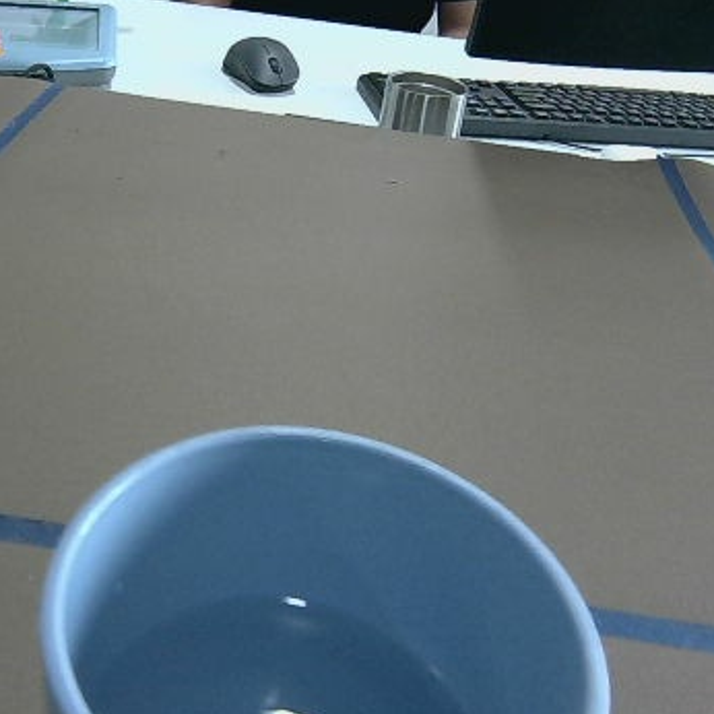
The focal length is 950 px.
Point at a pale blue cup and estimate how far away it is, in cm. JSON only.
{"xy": [285, 607], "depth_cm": 18.4}
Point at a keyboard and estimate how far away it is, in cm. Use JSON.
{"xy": [533, 112], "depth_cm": 96.0}
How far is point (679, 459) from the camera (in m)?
0.35
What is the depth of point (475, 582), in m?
0.16
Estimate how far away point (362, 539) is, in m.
0.17
